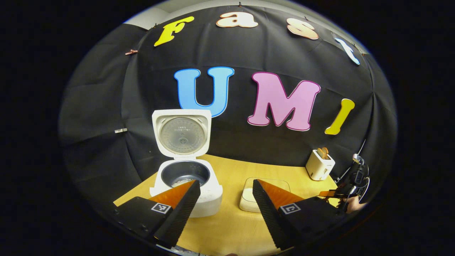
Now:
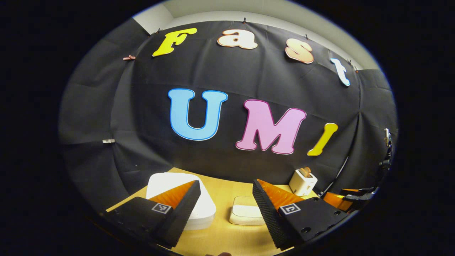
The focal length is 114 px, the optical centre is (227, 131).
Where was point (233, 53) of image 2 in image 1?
[234, 33]
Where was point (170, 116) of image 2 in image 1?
[179, 96]
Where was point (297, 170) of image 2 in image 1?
[314, 150]
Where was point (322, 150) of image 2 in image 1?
[340, 129]
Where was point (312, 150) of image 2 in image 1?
[330, 128]
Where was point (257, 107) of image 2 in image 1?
[267, 80]
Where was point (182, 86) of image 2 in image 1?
[186, 67]
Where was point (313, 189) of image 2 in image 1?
[330, 173]
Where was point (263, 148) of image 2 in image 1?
[277, 124]
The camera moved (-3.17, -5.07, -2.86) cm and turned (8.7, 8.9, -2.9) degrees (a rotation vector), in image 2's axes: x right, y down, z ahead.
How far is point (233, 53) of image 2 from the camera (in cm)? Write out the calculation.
Same point in image 1: (234, 33)
Lens distortion: too large to triangulate
Estimated depth ≈ 47.6 cm
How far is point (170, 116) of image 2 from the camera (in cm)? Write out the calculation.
Same point in image 1: (179, 96)
Lens distortion: too large to triangulate
Estimated depth ≈ 58.7 cm
